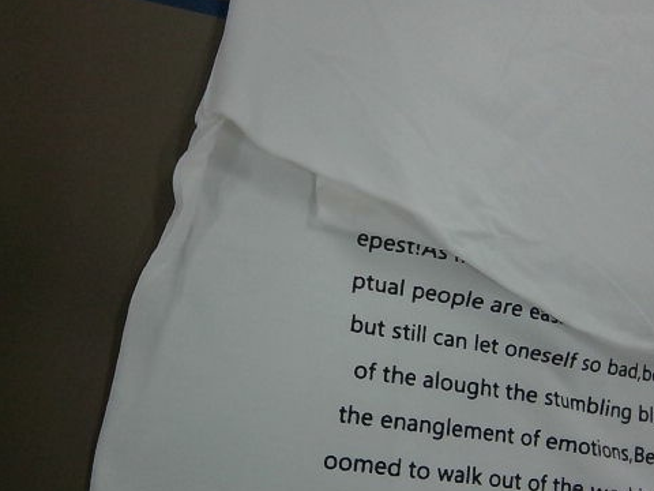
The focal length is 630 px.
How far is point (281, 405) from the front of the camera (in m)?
0.296

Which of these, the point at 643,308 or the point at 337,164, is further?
the point at 643,308

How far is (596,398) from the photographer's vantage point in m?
0.347

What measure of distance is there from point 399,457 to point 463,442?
35 mm

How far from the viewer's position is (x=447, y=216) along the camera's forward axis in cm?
34.0

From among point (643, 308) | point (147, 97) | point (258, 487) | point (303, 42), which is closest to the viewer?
point (258, 487)

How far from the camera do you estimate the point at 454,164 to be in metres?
0.346

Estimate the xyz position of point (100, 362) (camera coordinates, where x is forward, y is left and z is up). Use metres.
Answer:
(0.282, 0.103, -0.053)

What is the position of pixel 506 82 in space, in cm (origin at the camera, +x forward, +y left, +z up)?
(36.3, -10.0, 9.1)

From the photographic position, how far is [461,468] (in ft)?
1.037

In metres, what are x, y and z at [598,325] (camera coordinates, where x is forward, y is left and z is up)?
(0.354, -0.150, -0.044)

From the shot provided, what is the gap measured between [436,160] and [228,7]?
0.440ft

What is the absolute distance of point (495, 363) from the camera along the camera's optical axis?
0.332 metres

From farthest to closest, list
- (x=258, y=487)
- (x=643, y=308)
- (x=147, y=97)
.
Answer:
(x=643, y=308) > (x=147, y=97) > (x=258, y=487)

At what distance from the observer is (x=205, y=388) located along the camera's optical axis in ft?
0.947

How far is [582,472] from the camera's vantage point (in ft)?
1.099

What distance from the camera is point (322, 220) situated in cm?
32.0

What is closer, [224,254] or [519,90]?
[224,254]

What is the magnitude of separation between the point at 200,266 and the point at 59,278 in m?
0.064

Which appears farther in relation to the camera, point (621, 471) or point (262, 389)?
point (621, 471)

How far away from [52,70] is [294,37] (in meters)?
0.121

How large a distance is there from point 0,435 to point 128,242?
0.101 m

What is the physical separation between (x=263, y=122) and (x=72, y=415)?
0.166m
